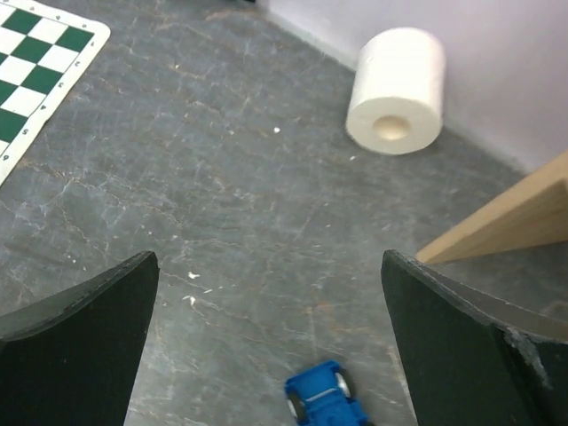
The blue toy car closer than 0.3 m to the fingertips? Write 1 for yes and 0 for no. -> 1
Please say distance from gripper finger tip until the bare white roll. Give it in metres. -> About 0.333 m from the bare white roll.
